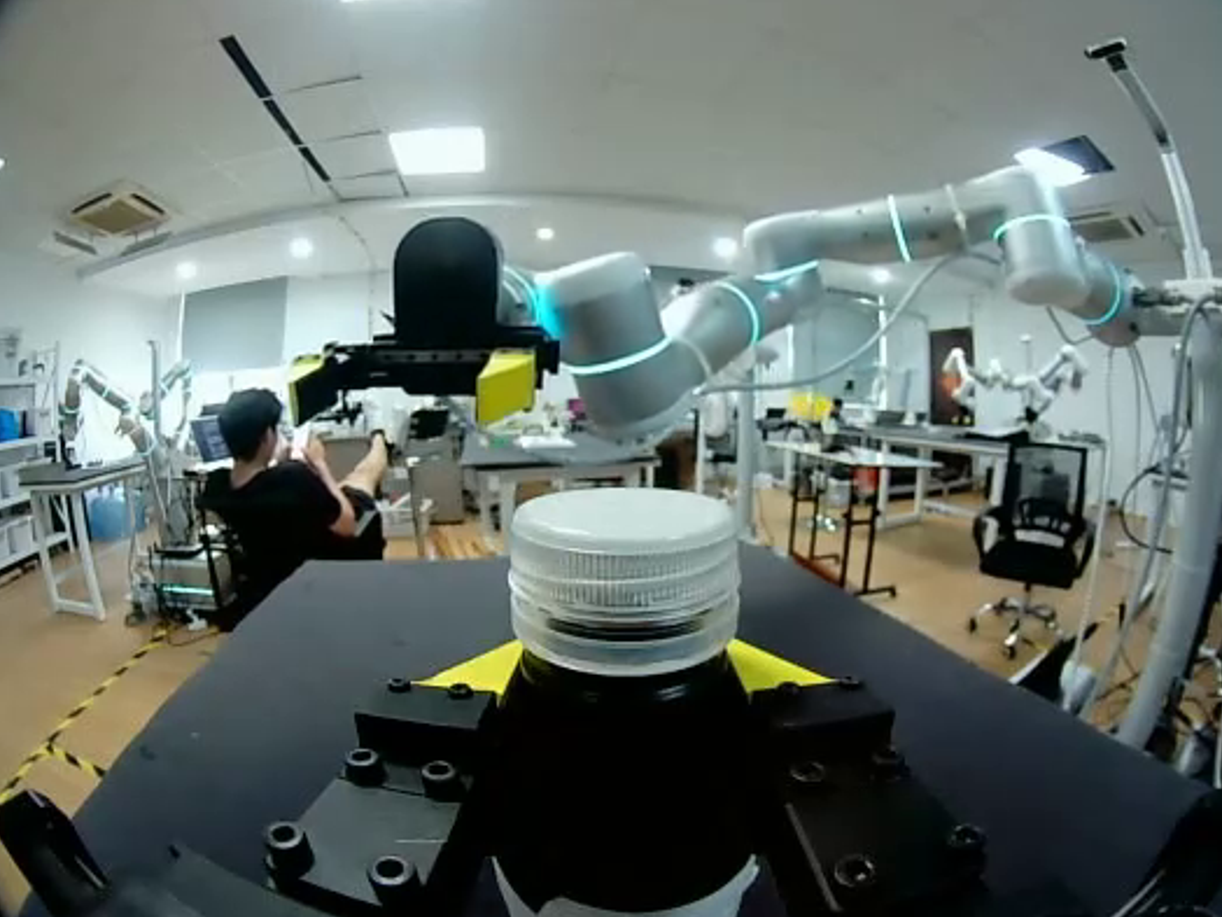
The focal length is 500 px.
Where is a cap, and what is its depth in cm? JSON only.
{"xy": [621, 577], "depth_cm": 7.9}
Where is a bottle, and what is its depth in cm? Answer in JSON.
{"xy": [626, 810], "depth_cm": 7.3}
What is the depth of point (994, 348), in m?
4.023
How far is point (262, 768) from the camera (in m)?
0.215
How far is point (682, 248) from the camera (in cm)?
356.1
